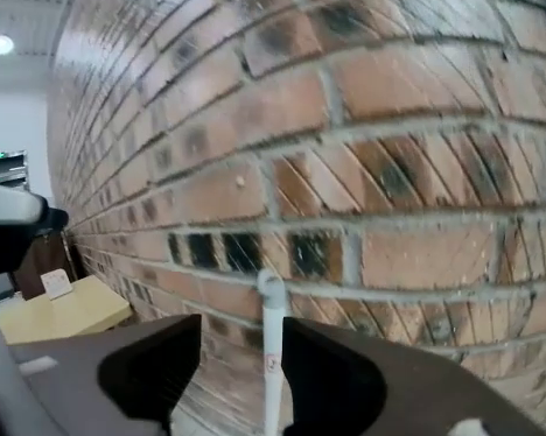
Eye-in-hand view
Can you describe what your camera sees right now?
A brick wall, with some bricks marked by diagonal grooves and dark patches, fills most of the view. A slim white rod stands upright between the two black fingers of my gripper. On the left there is a pale yellow surface with a small white item on it, and a white wall farther back.
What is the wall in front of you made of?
Brick with grey mortar.
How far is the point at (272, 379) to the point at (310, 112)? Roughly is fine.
26 centimeters
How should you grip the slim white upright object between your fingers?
Close the fingers evenly on its straight shaft with gentle force, keeping it upright and clear of the wall.
